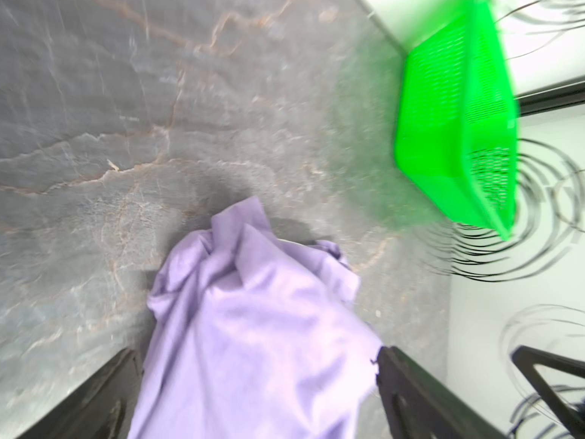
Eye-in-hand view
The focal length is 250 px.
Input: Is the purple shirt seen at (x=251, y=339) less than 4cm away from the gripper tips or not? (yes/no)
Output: no
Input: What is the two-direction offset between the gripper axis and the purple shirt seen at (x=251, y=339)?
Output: left: 0.5cm, down: 6.5cm
